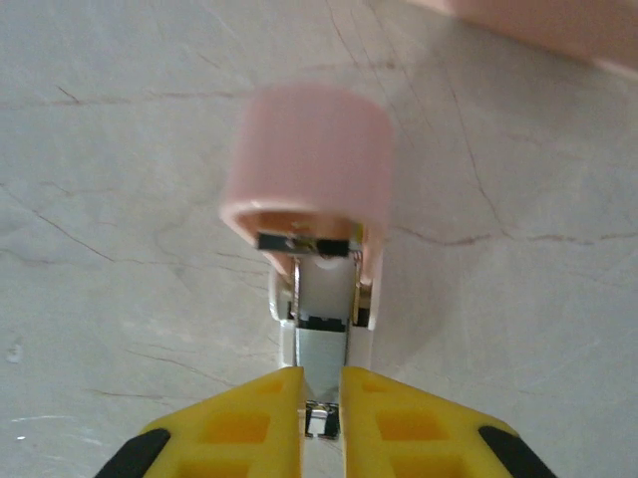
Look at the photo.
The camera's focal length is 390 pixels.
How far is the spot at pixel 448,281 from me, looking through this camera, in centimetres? 11.6
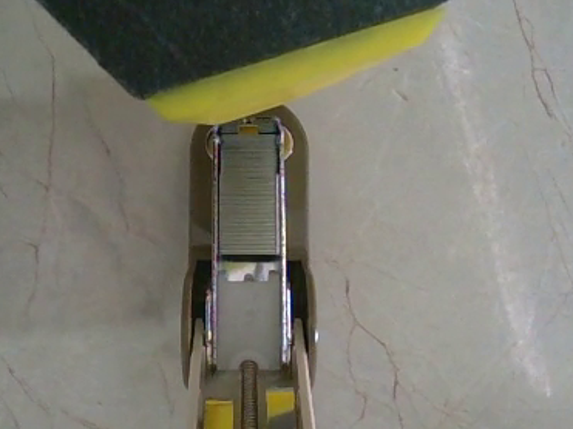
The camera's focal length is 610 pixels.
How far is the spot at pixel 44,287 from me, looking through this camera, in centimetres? 14.2
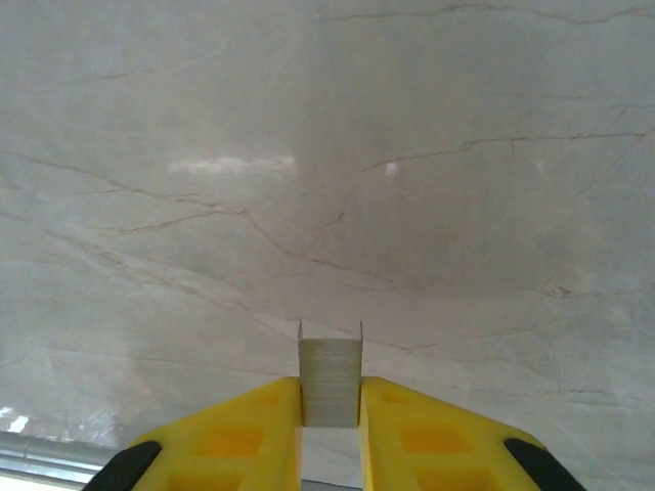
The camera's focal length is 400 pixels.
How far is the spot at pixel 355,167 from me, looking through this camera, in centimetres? 8.4
